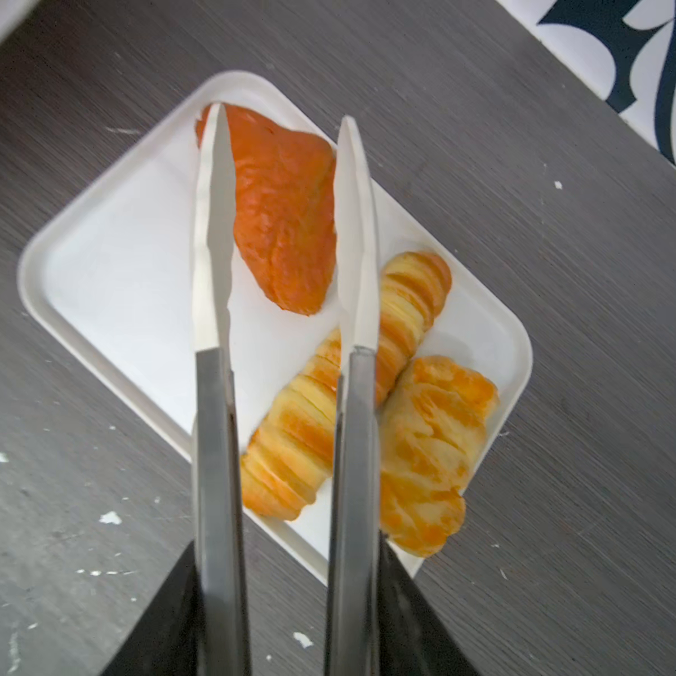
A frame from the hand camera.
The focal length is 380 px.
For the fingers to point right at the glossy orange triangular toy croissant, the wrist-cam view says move up.
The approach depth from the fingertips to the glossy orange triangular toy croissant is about 17.3 cm.
